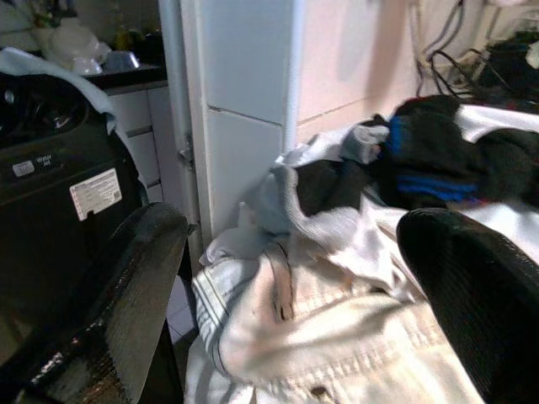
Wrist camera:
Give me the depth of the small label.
Around 368 millimetres.

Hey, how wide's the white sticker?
Around 60 millimetres.

